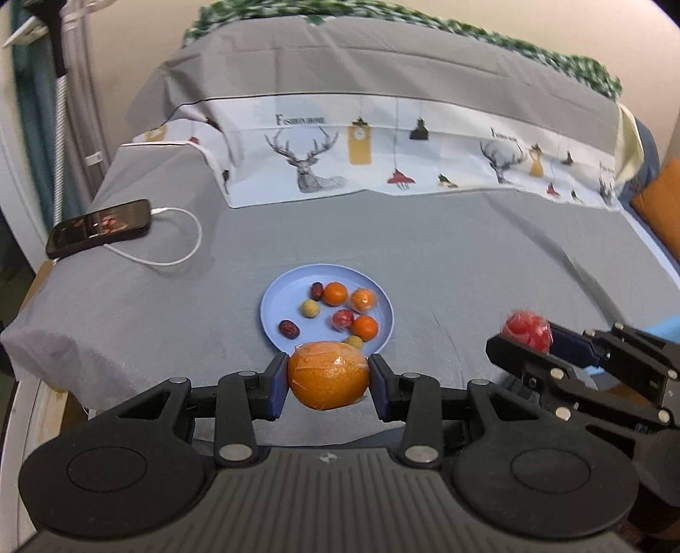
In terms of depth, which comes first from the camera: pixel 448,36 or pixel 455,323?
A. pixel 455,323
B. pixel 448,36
A.
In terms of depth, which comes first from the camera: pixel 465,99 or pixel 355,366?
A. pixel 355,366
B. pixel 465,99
A.
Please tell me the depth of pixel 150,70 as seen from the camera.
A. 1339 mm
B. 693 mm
B.
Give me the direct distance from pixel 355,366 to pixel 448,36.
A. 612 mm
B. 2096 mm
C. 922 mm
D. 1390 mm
C.
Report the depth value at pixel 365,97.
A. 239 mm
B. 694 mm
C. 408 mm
B.
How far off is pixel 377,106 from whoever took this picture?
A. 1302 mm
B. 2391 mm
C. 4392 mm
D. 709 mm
D.
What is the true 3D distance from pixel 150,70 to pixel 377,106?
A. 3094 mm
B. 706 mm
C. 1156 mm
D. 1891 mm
B.
